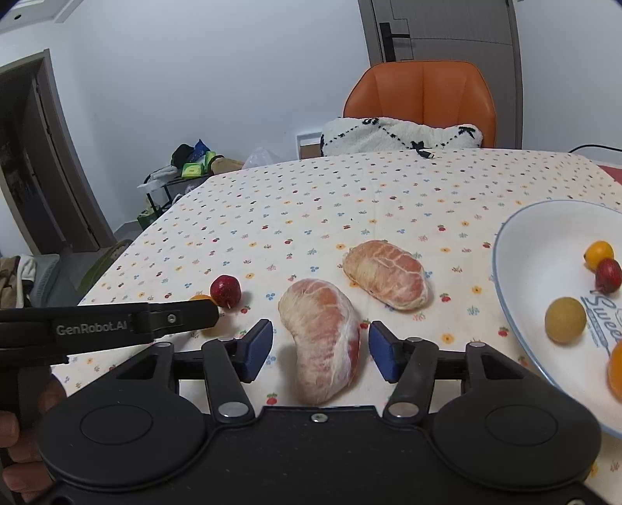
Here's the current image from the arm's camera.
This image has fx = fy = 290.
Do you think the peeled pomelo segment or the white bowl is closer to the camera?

the peeled pomelo segment

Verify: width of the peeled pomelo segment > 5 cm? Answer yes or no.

no

